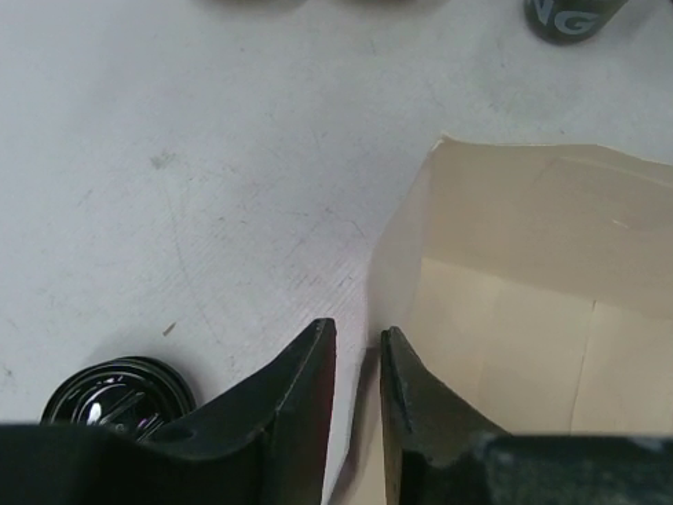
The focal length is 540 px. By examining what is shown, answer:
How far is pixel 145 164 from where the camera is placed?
1.406 feet

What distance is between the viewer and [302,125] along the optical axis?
0.422 m

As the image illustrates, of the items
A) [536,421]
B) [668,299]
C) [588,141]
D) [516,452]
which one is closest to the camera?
[516,452]

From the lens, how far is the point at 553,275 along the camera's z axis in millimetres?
354

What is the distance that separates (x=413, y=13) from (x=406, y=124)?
92 mm

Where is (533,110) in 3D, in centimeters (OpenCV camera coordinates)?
(15.0, -10.8, 40.6)

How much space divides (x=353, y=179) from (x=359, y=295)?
87 millimetres

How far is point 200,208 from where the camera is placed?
419mm

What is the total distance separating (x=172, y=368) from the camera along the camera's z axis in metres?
0.381

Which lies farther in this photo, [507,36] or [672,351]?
[507,36]

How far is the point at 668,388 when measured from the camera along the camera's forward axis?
1.169 feet

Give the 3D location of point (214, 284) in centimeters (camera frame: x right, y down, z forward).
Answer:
(-9.0, 2.4, 40.8)

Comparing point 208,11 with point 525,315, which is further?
point 208,11

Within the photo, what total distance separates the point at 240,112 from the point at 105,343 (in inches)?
7.93

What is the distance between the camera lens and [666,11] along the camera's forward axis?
40.8 centimetres

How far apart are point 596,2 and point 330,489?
369 millimetres

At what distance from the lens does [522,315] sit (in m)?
0.372

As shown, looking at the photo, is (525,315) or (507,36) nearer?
(525,315)

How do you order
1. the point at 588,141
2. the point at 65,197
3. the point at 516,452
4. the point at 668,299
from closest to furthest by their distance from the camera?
the point at 516,452 → the point at 668,299 → the point at 588,141 → the point at 65,197

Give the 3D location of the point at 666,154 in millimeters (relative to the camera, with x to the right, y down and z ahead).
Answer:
(248, -74, 391)

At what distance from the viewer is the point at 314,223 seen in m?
0.408

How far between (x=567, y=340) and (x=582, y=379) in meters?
0.028

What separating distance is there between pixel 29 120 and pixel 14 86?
3.2cm
